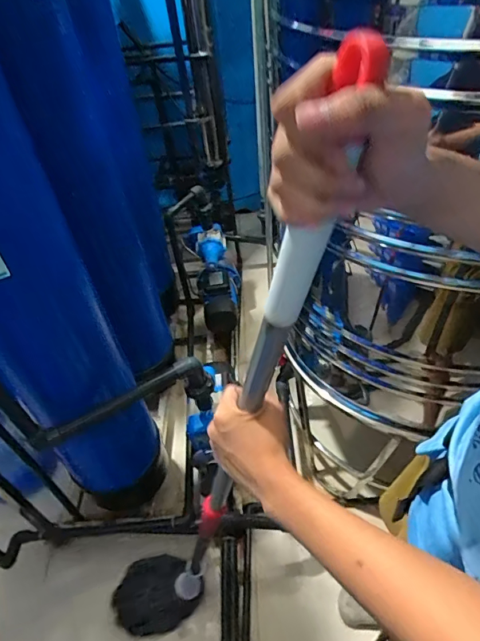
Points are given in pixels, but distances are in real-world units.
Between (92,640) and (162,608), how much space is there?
8.20 inches

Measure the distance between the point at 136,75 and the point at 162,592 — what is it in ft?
5.628

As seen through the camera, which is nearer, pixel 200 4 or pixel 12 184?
pixel 12 184

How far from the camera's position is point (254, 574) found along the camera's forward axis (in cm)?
112.2

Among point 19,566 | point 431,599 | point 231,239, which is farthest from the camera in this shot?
point 231,239

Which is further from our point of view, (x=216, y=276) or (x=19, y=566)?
(x=216, y=276)

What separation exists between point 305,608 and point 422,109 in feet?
4.014

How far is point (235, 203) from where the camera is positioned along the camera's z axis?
2.216 metres

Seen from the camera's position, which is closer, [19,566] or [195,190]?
[19,566]

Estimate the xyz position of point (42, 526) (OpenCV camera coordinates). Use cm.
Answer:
(-53.9, 56.2, 116.7)

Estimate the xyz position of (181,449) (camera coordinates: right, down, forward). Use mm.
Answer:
(-198, 438, 1457)

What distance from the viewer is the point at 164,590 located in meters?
1.097

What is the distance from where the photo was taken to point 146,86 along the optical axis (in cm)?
169.4

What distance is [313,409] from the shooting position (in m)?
1.466

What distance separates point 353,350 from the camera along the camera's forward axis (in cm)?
98.6

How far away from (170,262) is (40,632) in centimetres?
138.3

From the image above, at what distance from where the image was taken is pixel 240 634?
1.046 meters

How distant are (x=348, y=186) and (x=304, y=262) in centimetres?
7.1

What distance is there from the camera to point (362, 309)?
38.29 inches

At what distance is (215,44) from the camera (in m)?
1.601

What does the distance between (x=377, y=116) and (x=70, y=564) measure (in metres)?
1.416

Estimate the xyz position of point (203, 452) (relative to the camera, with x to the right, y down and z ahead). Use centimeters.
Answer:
(-9.5, 34.2, 111.1)

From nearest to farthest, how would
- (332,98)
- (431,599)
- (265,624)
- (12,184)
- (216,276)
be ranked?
(332,98), (431,599), (12,184), (265,624), (216,276)
